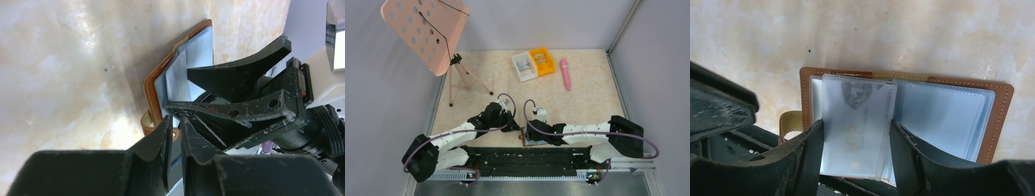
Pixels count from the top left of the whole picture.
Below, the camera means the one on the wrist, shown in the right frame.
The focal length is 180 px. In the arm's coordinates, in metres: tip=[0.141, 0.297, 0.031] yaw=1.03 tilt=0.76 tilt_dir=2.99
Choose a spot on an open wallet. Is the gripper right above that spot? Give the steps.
Open wallet: pixel (1003, 106)
Spot straight below the gripper: (857, 123)
Error right in the image ≈ 0.107 m
Error up in the image ≈ 0.020 m
Image right, in the arm's axes = (cos(yaw), sin(yaw)) = (cos(1.03), sin(1.03)) = (0.515, 0.857)
Image up, in the arm's axes = (-sin(yaw), cos(yaw)) = (-0.857, 0.515)
Move = error right × image right + error up × image up = 0.107 × (0.515, 0.857) + 0.020 × (-0.857, 0.515) = (0.038, 0.102) m
New position = tip + move = (0.141, 0.297) + (0.038, 0.102) = (0.179, 0.399) m
Length of the move = √(0.038² + 0.102²) = 0.109 m
Lined up (within 0.02 m)? 0.109 ≥ 0.02, so no
